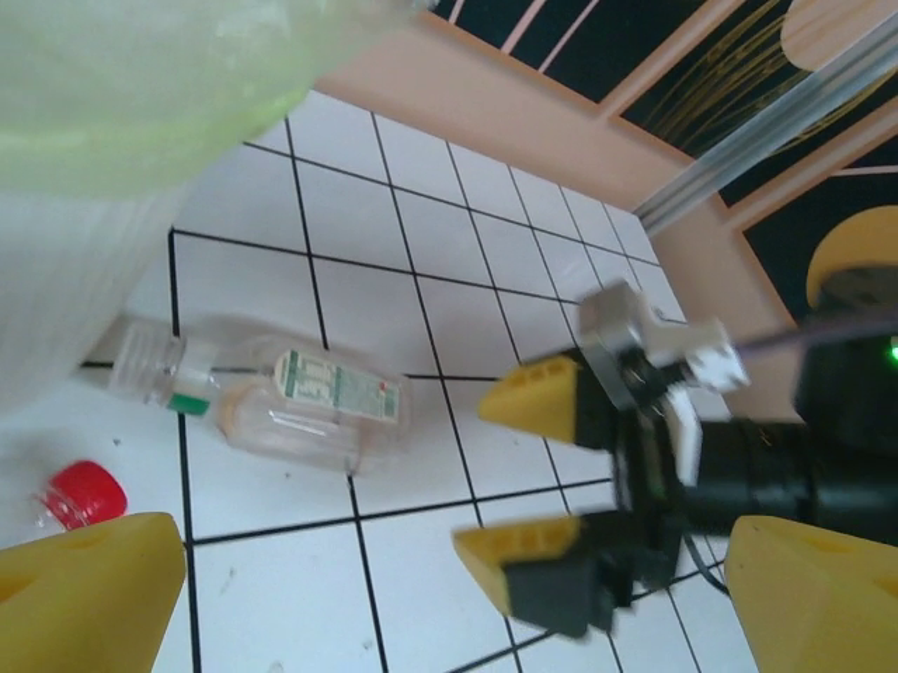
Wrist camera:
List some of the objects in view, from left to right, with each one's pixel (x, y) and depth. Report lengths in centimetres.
1. bottle with red cap: [83, 494], 22.7 cm
2. translucent green container: [110, 110], 12.3 cm
3. clear plastic bottle: [272, 396], 28.8 cm

